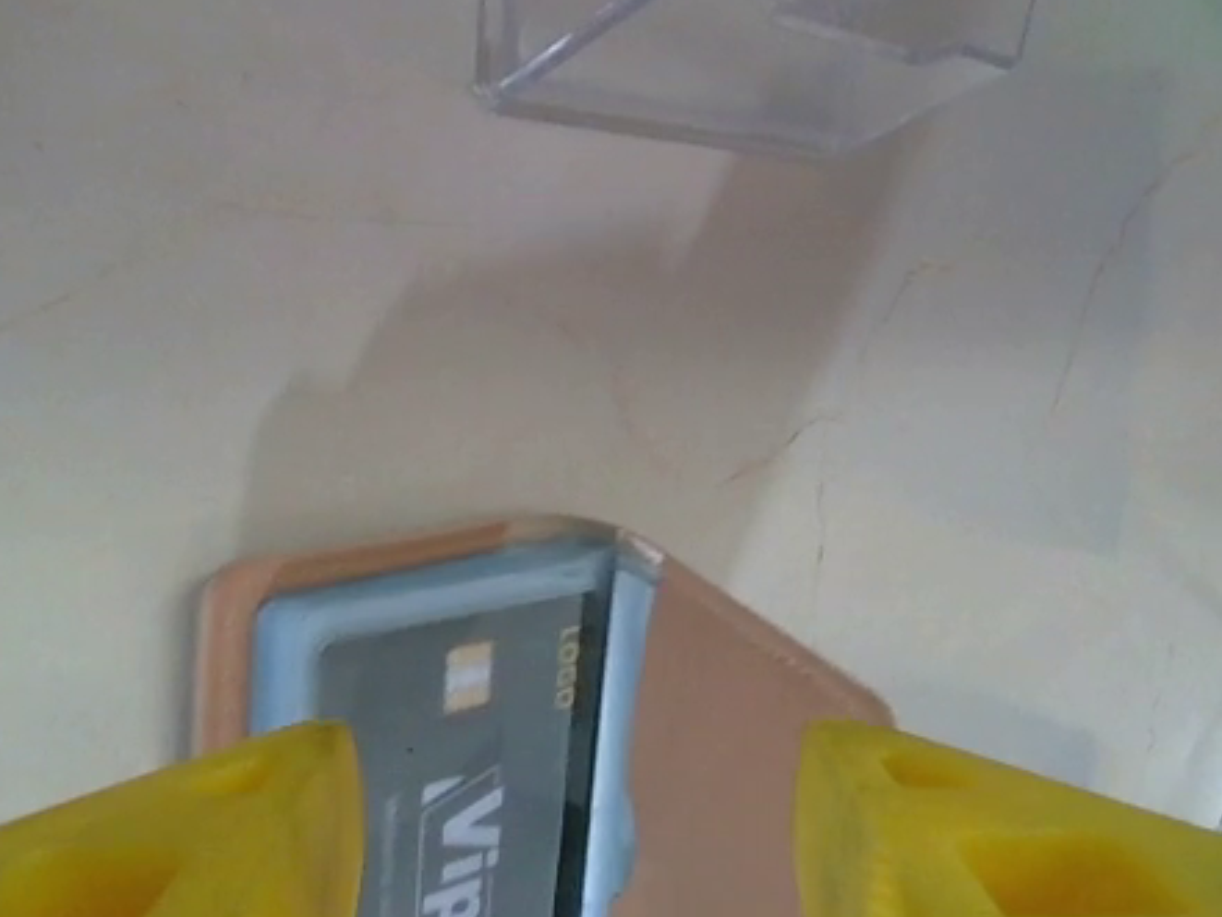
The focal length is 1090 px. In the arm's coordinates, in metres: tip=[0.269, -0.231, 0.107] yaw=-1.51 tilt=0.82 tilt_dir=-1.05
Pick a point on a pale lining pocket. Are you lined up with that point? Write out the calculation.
Pale lining pocket: at (295, 635)
Spot straight below the gripper: (151, 561)
Gap right in the picture ≈ 0.013 m
Gap up in the picture ≈ -0.011 m
Picture right, in the arm's axes = (cos(yaw), sin(yaw)) = (cos(-1.51), sin(-1.51)) = (0.061, -0.998)
Picture up, in the arm's axes = (-sin(yaw), cos(yaw)) = (0.998, 0.061)
Move = gap right × picture right + gap up × picture up = 0.013 × (0.061, -0.998) + (-0.011) × (0.998, 0.061) = (-0.010, -0.014) m
New position = tip + move = (0.269, -0.231) + (-0.010, -0.014) = (0.259, -0.245) m
Length of the move = √((-0.010)² + (-0.014)²) = 0.017 m
Lined up (within 0.02 m)? 0.017 < 0.02, so yes
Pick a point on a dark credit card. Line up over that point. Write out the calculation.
Dark credit card: at (461, 818)
Spot straight below the gripper: (151, 561)
Gap right in the picture ≈ 0.034 m
Gap up in the picture ≈ -0.042 m
Picture right, in the arm's axes = (cos(yaw), sin(yaw)) = (cos(-1.51), sin(-1.51)) = (0.061, -0.998)
Picture up, in the arm's axes = (-sin(yaw), cos(yaw)) = (0.998, 0.061)
Move = gap right × picture right + gap up × picture up = 0.034 × (0.061, -0.998) + (-0.042) × (0.998, 0.061) = (-0.040, -0.036) m
New position = tip + move = (0.269, -0.231) + (-0.040, -0.036) = (0.229, -0.267) m
Length of the move = √((-0.040)² + (-0.036)²) = 0.054 m
Already lined up (within 0.02 m)? 0.054 ≥ 0.02, so no
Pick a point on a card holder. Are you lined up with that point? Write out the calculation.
Card holder: at (738, 790)
Spot straight below the gripper: (151, 561)
Gap right in the picture ≈ 0.061 m
Gap up in the picture ≈ -0.036 m
Picture right, in the arm's axes = (cos(yaw), sin(yaw)) = (cos(-1.51), sin(-1.51)) = (0.061, -0.998)
Picture up, in the arm's axes = (-sin(yaw), cos(yaw)) = (0.998, 0.061)
Move = gap right × picture right + gap up × picture up = 0.061 × (0.061, -0.998) + (-0.036) × (0.998, 0.061) = (-0.032, -0.063) m
New position = tip + move = (0.269, -0.231) + (-0.032, -0.063) = (0.237, -0.294) m
Length of the move = √((-0.032)² + (-0.063)²) = 0.071 m
Lined up (within 0.02 m)? 0.071 ≥ 0.02, so no
